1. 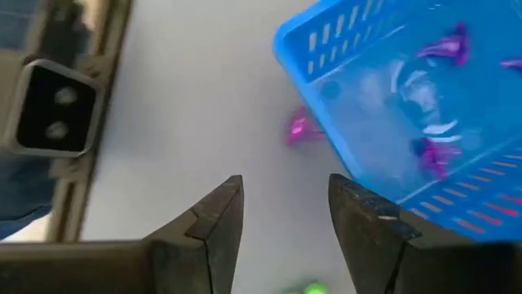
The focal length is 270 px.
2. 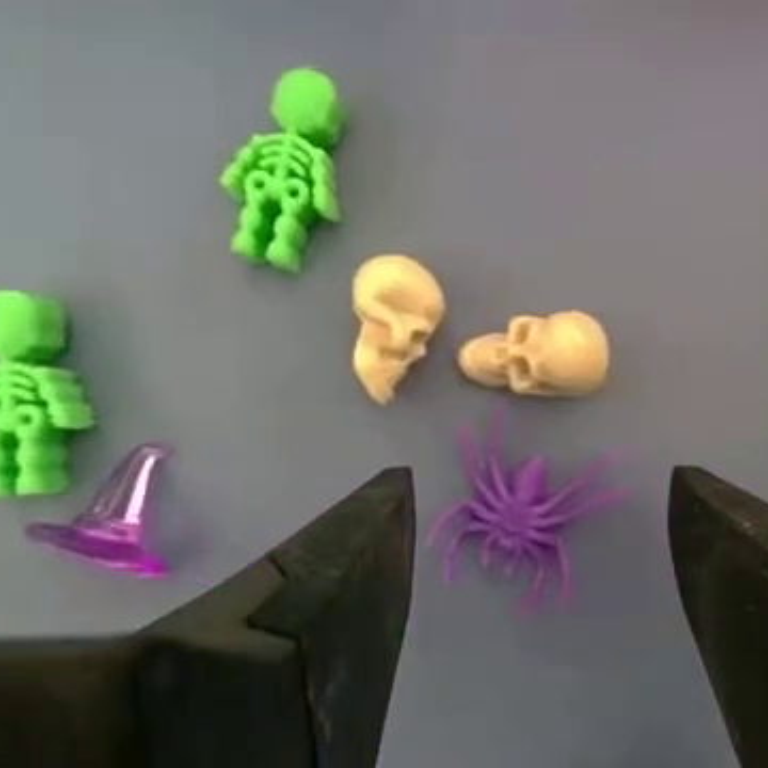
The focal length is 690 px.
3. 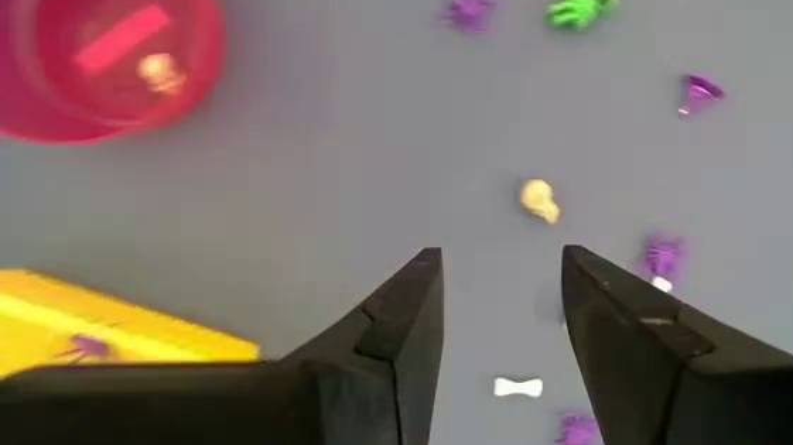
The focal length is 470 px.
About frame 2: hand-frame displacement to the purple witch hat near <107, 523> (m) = left 0.07; down 0.01; forward 0.01
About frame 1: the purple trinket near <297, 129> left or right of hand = right
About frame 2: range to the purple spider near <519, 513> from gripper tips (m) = 0.01
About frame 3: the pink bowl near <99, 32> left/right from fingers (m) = left 0.19
